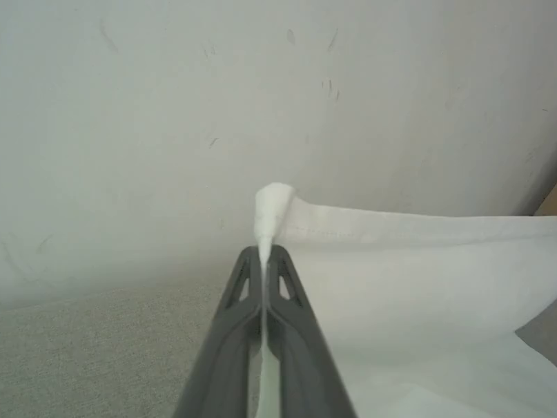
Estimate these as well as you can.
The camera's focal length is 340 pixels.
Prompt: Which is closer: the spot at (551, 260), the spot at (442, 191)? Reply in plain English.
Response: The spot at (551, 260) and the spot at (442, 191) differ in depth, and the closer of them is the spot at (551, 260).

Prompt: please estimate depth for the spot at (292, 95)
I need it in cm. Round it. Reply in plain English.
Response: The spot at (292, 95) appears at a camera distance of 45 centimetres.

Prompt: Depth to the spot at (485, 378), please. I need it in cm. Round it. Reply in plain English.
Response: Judging by eye, the spot at (485, 378) is 31 centimetres from the camera.

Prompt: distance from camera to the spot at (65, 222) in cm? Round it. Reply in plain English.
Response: The spot at (65, 222) lies at roughly 40 centimetres from the camera.

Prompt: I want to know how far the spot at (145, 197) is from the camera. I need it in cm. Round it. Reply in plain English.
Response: In this image, the depth of the spot at (145, 197) is roughly 43 centimetres.

